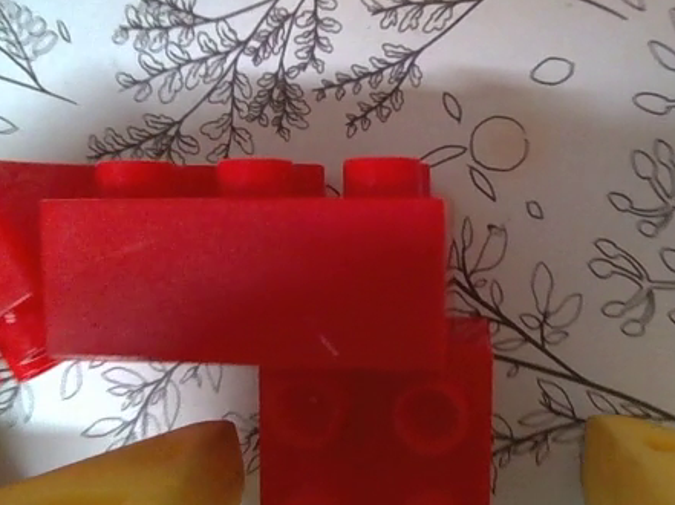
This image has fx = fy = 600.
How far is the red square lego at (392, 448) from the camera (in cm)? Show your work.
Actual span ≈ 3.0 cm
Opposite edges: (260, 448), (490, 448)
Span in pixels = 490 - 260 = 230 px
Distance = focal length × actual span / span in pixels = 600 × 3.0 / 230 = 7.8 cm
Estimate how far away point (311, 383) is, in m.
0.08
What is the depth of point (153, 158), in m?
0.10
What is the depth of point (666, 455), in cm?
7.6
